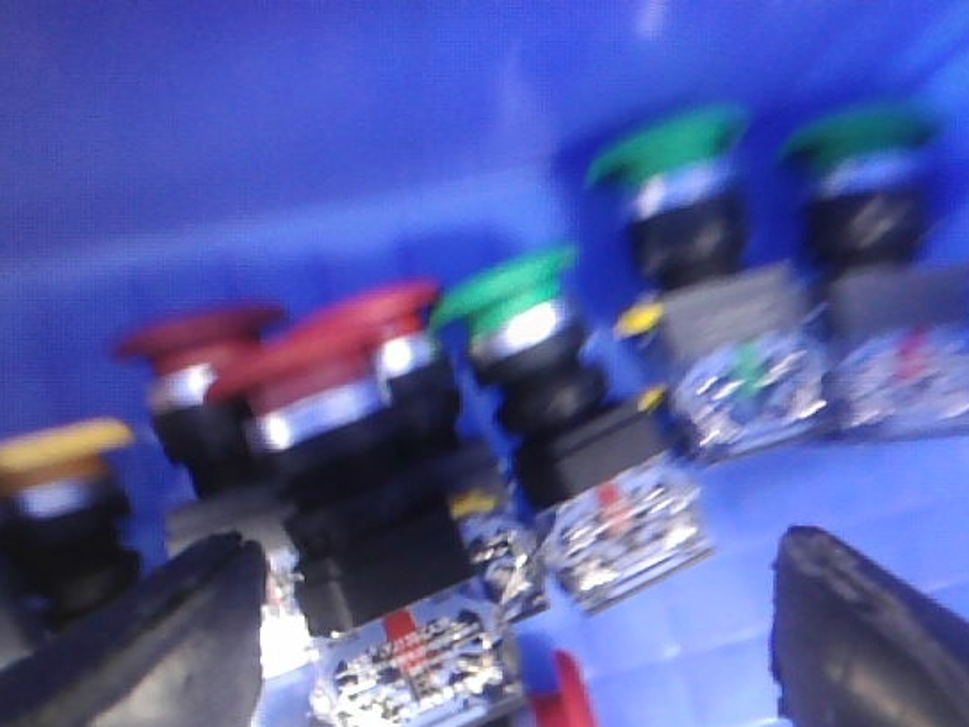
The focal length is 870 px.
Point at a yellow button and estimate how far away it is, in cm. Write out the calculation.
Position in the image: (38, 458)
Endpoints: (48, 429), (59, 480)
Size in pixels = √((59 - 48)² + (480 - 429)²) = 52 px
True size ≈ 1.0 cm
Distance from the camera = focal length · true size / size in pixels = 870 · 1.0 / 52 = 16.7 cm
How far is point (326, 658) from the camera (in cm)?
16.1
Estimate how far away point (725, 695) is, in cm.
21.7
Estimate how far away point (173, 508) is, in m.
0.181
